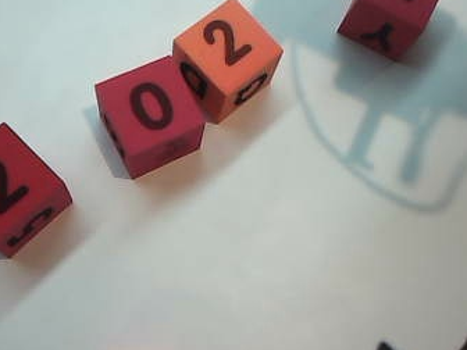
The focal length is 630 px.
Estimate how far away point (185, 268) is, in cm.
39.5
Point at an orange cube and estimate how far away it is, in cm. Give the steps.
Location: (225, 54)
Edges: (199, 21), (254, 94)
Span in pixels = sqrt((254 - 199)^2 + (94 - 21)^2) = 91 px
Actual span: about 6.0 cm
Distance from the camera = focal length * actual span / span in pixels = 630 * 6.0 / 91 = 41.5 cm
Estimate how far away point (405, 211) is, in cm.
42.6
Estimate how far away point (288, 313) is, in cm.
39.4
